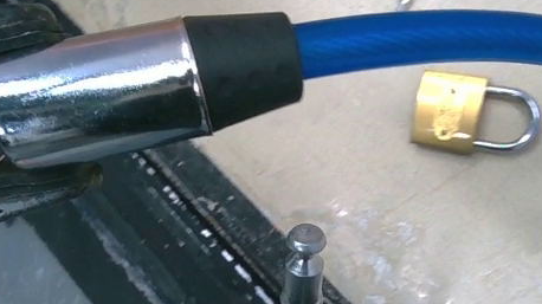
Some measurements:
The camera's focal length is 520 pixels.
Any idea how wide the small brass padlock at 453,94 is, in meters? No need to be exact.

The real width of the small brass padlock at 453,94 is roughly 0.04 m.

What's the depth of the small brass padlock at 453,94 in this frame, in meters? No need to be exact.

The small brass padlock at 453,94 lies at roughly 0.25 m from the camera.

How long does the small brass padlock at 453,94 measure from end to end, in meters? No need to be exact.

In the real world, the longest dimension of the small brass padlock at 453,94 is about 0.06 m.

